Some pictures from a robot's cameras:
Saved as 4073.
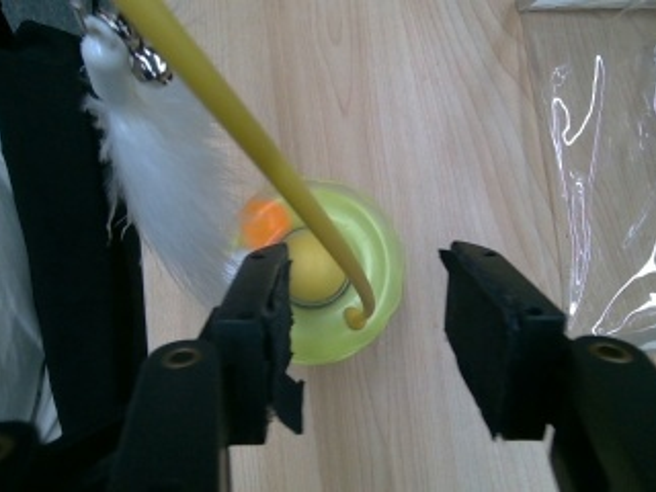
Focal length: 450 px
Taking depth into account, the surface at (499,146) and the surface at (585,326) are 0.125 m apart.
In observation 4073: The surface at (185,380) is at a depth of 0.063 m.
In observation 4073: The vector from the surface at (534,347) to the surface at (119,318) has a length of 0.271 m.
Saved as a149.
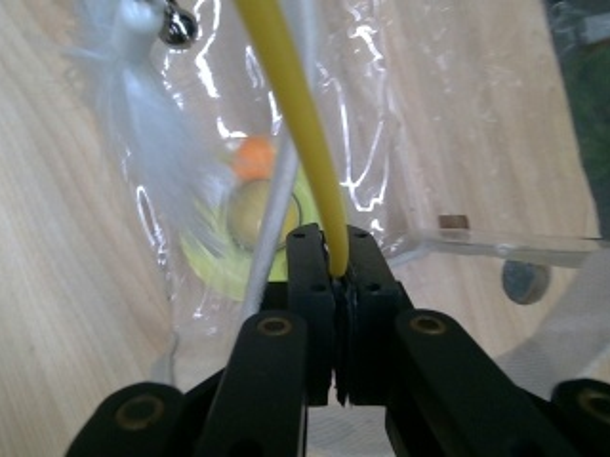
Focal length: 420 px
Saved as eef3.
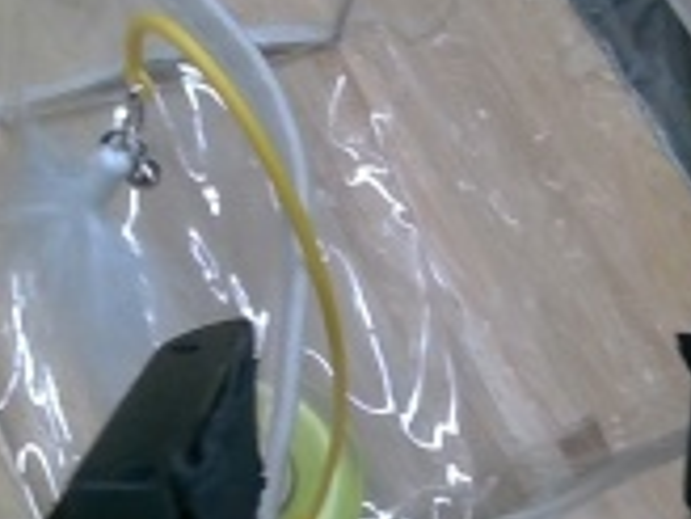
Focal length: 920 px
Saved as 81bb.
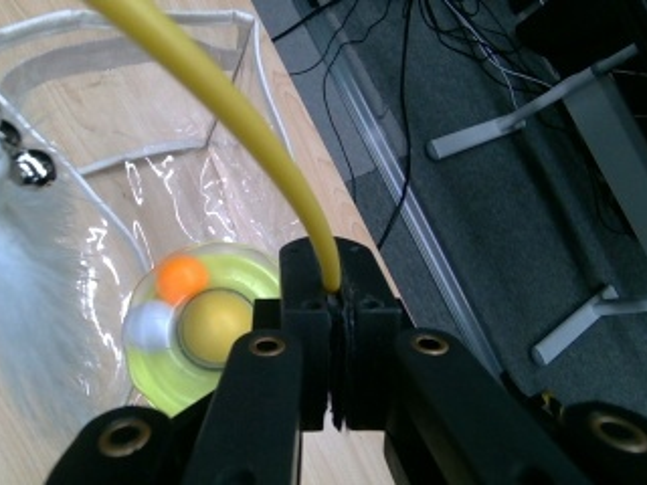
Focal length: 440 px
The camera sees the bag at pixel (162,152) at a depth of 0.447 m.
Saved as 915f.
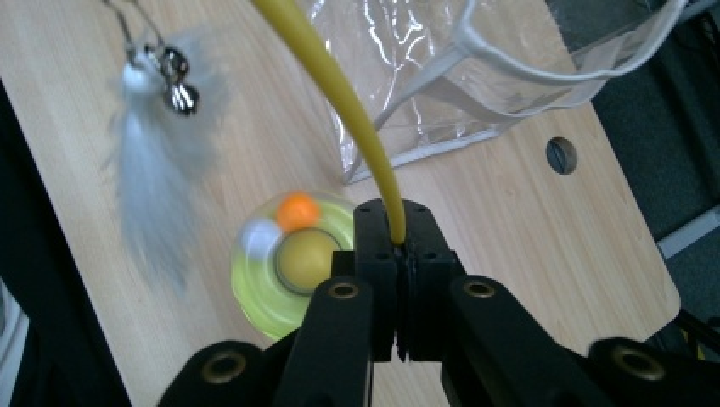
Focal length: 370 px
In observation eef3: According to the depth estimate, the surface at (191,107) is 0.402 m from the camera.
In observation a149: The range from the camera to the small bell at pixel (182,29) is 0.261 m.
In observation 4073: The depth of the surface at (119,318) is 0.284 m.
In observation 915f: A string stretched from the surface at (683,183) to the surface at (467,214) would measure 1.569 m.
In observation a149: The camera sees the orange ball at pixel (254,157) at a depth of 0.277 m.
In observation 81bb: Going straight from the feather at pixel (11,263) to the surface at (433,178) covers 1.348 m.
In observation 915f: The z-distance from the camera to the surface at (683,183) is 1.454 m.
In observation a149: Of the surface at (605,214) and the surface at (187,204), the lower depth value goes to the surface at (187,204).
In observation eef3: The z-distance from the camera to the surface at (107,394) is 0.345 m.
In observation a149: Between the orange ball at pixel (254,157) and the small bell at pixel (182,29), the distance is 0.092 m.
